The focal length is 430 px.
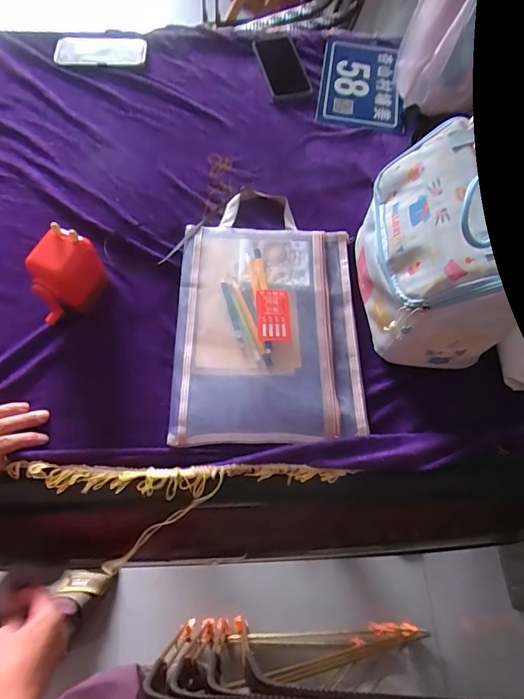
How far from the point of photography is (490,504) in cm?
51.8

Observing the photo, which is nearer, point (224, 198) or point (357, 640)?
point (224, 198)

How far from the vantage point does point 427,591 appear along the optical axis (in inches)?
43.79

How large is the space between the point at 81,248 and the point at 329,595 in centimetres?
113.7

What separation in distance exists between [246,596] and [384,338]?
3.472ft

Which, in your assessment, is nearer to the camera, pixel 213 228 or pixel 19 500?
pixel 19 500

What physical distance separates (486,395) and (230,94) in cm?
65.8

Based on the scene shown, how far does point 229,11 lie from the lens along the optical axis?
4.964ft

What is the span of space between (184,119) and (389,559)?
1.176 metres

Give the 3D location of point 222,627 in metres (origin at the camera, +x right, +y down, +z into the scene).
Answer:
(-0.094, 0.665, 1.024)

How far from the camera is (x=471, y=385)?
557 mm

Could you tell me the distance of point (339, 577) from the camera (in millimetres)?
1216

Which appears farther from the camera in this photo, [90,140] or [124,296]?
[90,140]

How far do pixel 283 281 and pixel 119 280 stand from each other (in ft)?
0.765

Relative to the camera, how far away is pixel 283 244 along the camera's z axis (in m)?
0.620

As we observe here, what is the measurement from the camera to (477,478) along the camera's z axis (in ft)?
1.667

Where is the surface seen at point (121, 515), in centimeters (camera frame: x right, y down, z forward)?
(-16.8, 20.0, 51.4)

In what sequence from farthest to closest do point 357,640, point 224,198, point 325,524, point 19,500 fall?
1. point 357,640
2. point 224,198
3. point 325,524
4. point 19,500

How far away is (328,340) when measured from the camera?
1.843 ft

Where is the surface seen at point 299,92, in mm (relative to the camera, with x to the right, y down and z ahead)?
(65, -448, 747)

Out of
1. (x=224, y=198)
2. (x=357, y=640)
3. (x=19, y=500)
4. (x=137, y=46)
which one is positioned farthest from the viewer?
(x=357, y=640)

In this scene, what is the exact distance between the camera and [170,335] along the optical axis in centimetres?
57.8

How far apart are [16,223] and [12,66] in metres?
0.353
